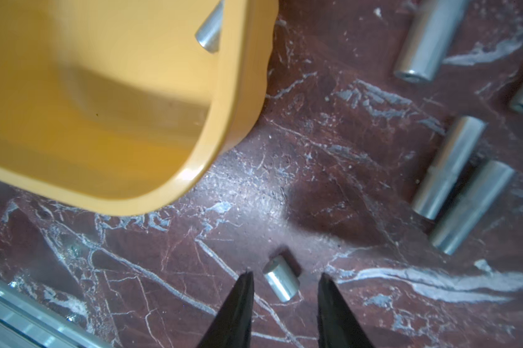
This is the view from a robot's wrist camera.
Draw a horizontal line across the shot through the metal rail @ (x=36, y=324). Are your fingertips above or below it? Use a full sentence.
The fingertips appear above the metal rail @ (x=36, y=324) in the shot.

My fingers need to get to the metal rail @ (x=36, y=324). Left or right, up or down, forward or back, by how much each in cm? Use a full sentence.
To bring the fingertips to the metal rail @ (x=36, y=324), the gripper must move 25.1 centimeters left, 14.3 centimeters down and 5.9 centimeters forward.

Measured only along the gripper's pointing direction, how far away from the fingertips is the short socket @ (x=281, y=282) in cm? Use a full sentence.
Measured along the approach axis, the fingertips are short of the short socket @ (x=281, y=282) by 2.4 centimeters.

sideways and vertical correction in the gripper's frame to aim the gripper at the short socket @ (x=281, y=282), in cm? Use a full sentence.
The in-plane displacement from the gripper axis to the short socket @ (x=281, y=282) amounts to 0.2 centimeters left and 3.2 centimeters down.

